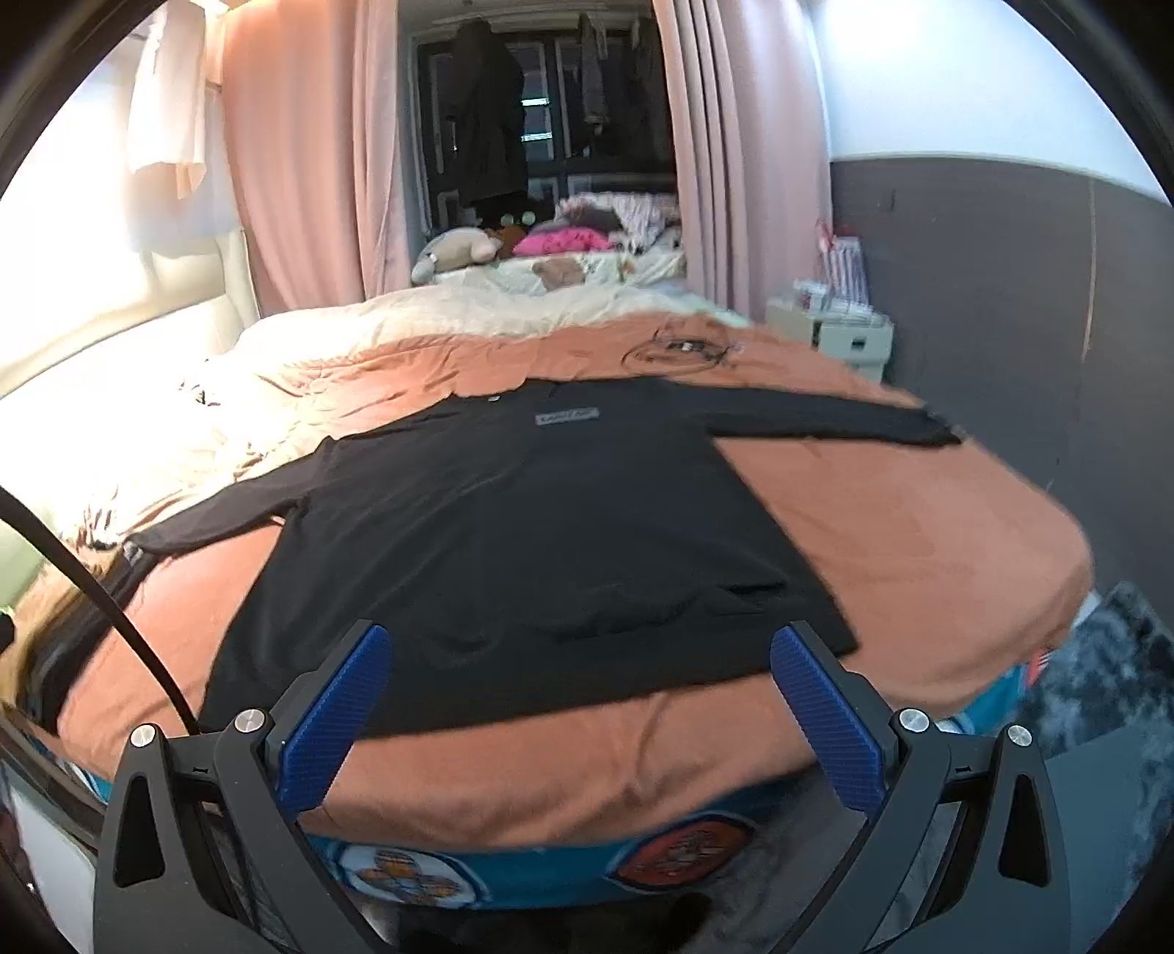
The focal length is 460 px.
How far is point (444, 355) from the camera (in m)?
1.146
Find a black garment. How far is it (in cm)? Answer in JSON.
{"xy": [486, 107], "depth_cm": 147.4}
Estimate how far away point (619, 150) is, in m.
1.999
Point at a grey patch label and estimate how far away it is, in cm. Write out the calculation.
Position in the image: (577, 412)
Endpoints: (536, 420), (599, 411)
Size in the image = √((599 - 536)² + (420 - 411)²) = 64 px
True size ≈ 11.3 cm
Depth = focal length × true size / size in the image = 460 × 11.3 / 64 = 81.2 cm
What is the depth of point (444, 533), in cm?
52.8
